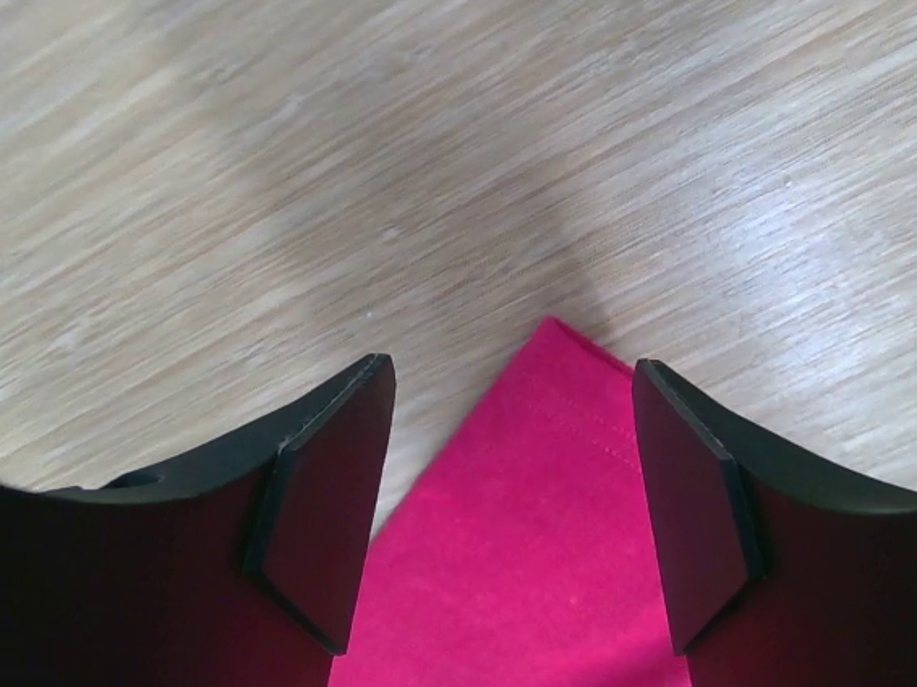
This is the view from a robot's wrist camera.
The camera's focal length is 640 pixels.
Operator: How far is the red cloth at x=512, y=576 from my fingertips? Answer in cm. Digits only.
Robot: 8
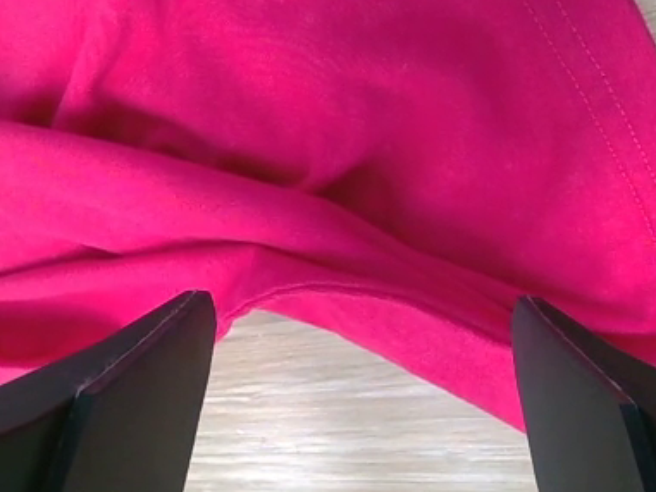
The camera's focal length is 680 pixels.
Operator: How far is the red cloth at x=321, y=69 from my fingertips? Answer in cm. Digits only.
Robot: 7
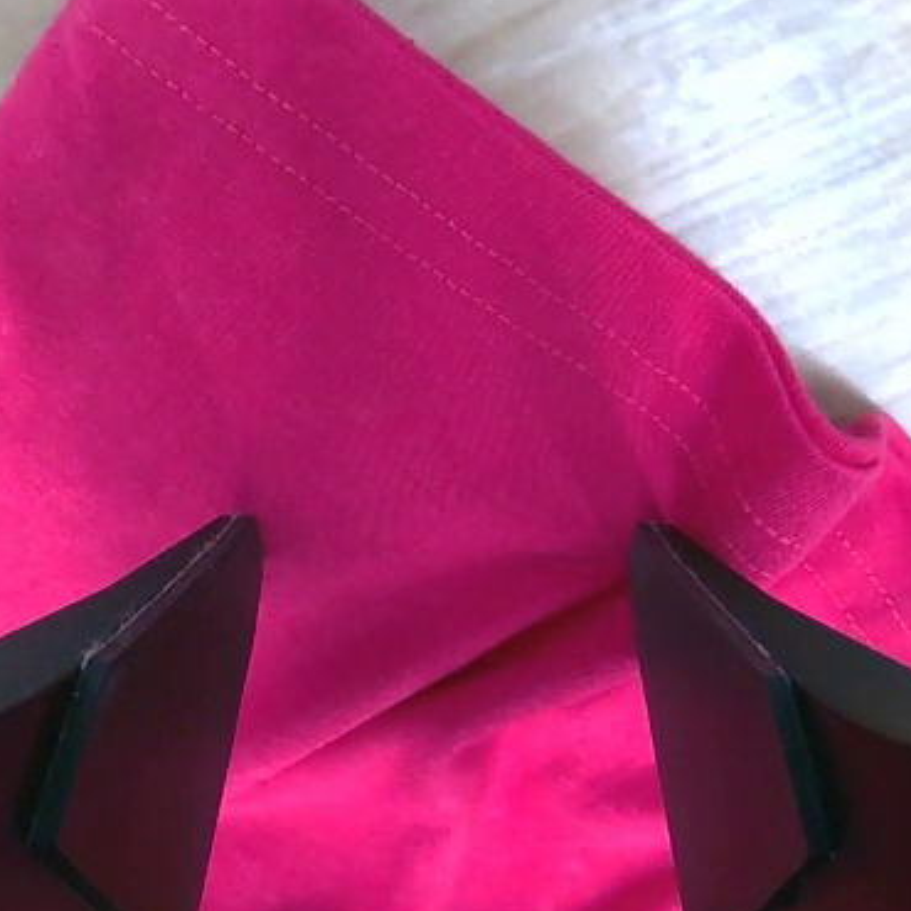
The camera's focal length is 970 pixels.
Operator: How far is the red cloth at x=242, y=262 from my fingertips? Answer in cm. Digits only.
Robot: 5
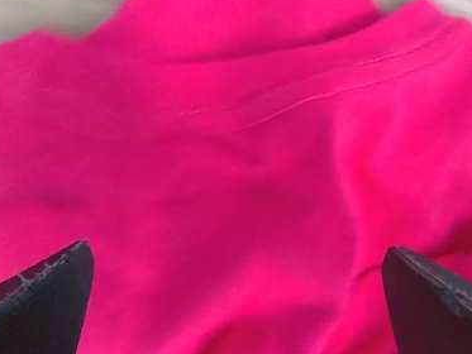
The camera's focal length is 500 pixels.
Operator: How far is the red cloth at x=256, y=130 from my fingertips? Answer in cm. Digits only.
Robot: 5
